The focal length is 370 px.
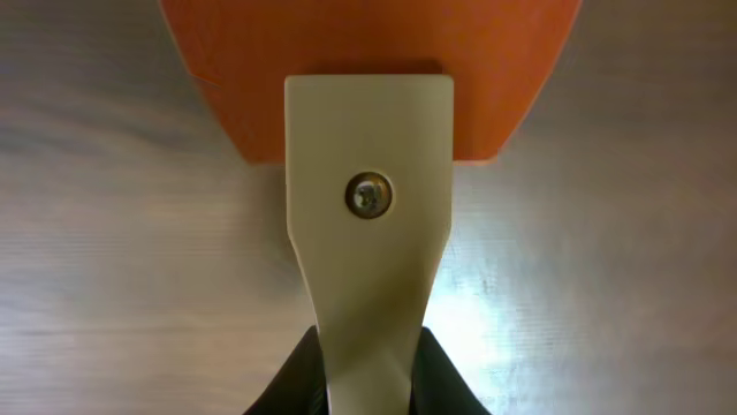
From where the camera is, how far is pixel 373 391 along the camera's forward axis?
0.083 metres

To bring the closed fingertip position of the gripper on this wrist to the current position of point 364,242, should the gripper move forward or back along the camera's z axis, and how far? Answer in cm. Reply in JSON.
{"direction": "back", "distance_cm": 2.2}

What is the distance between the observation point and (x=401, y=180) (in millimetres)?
71

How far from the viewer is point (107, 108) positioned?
4.90 inches

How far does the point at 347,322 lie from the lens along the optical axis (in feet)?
0.251

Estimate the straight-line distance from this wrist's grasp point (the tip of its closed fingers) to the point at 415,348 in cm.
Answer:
1.9

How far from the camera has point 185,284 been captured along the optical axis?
0.148m

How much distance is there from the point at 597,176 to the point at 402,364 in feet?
0.363

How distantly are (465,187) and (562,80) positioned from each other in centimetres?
4.9

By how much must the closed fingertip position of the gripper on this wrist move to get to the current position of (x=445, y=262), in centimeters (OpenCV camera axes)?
(3.2, -1.2, 5.6)

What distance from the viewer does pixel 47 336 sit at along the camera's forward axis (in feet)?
0.503

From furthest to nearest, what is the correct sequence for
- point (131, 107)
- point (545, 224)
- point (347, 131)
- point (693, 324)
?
point (693, 324) > point (545, 224) > point (131, 107) > point (347, 131)

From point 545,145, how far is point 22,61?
0.585 ft

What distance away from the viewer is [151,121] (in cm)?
12.7

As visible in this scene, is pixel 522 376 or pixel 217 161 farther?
pixel 522 376

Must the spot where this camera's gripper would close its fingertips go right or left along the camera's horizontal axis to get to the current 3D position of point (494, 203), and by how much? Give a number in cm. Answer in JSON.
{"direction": "right", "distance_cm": 5.0}

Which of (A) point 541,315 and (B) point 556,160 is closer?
(B) point 556,160

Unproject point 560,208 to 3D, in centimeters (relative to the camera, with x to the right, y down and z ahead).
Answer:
(7.6, 0.1, 14.5)

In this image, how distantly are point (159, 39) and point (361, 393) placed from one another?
12.0 cm

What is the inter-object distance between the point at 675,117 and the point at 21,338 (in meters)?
0.270

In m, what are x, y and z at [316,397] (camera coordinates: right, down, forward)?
(-0.010, 0.038, 0.074)

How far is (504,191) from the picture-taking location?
0.465 ft

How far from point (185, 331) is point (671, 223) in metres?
0.205

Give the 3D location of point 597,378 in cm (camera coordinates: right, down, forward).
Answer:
(11.0, 8.2, 17.6)

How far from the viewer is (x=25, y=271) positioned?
5.63 inches

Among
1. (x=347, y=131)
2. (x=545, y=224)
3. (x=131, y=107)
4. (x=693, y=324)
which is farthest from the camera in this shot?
(x=693, y=324)

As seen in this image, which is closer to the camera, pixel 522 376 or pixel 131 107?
pixel 131 107
